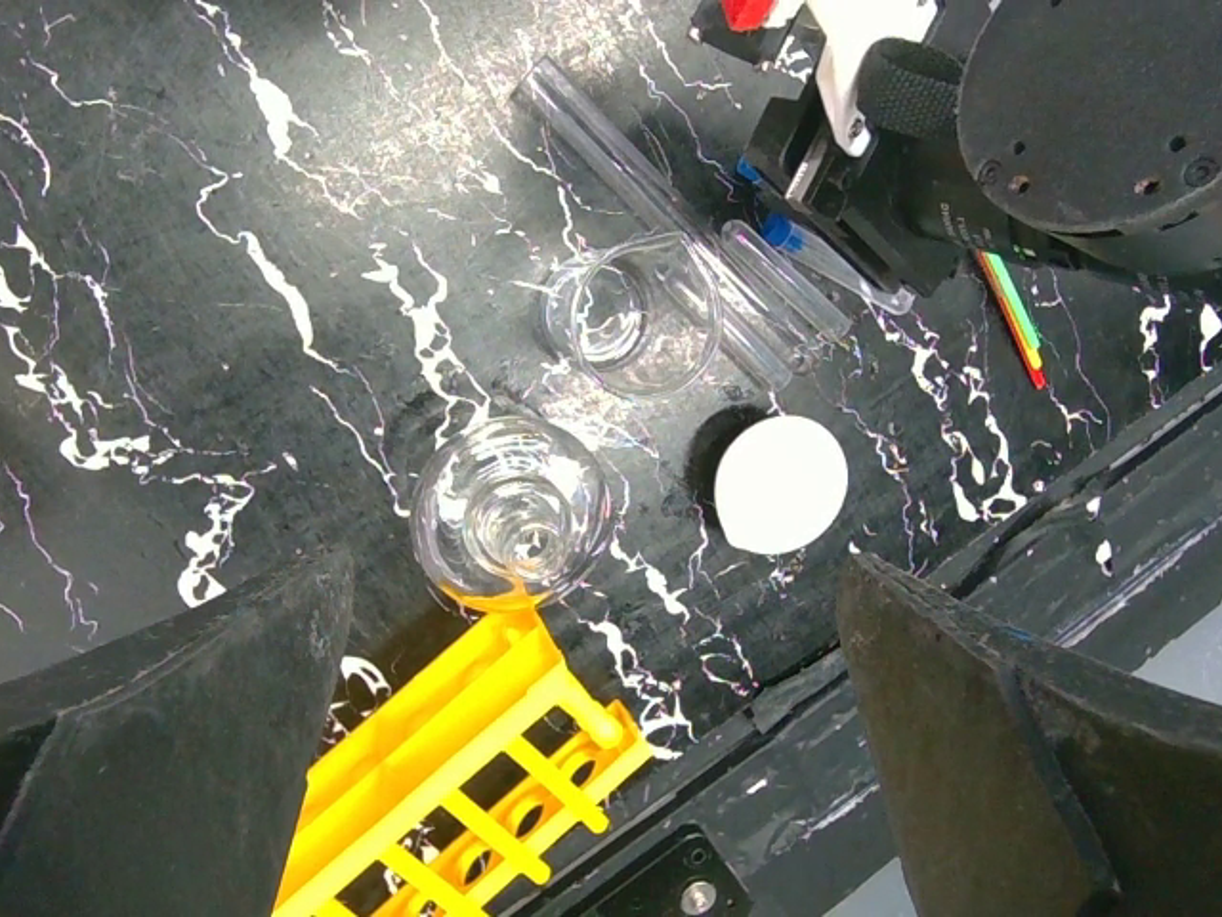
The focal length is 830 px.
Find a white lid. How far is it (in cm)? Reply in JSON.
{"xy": [783, 467], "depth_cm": 37.7}
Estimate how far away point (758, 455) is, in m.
0.37
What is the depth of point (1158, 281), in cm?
18.3
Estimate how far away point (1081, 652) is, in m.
0.48
